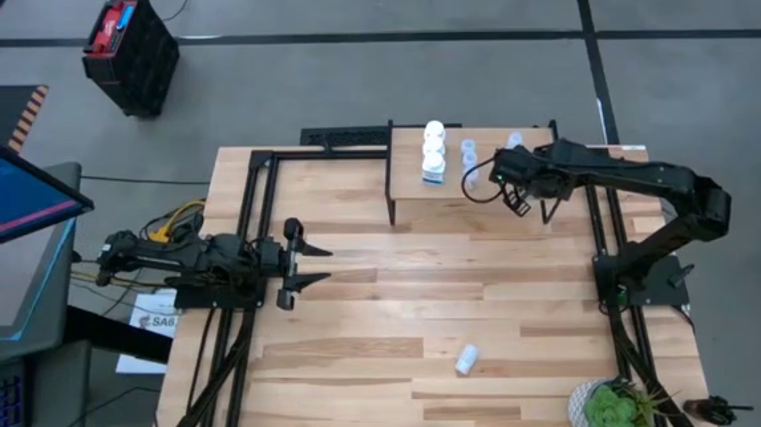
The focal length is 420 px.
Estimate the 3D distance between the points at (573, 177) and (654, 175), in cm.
12.1
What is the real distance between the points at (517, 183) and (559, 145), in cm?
10.6
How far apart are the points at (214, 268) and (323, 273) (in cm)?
20.8
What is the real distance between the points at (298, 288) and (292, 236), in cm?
11.1
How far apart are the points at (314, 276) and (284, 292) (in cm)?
6.4
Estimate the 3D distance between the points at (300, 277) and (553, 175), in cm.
51.8
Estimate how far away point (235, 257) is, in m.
0.79
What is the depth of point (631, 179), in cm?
67.0
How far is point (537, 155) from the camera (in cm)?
76.5
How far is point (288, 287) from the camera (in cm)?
83.2
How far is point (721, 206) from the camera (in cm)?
66.7
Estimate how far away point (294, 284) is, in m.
0.83
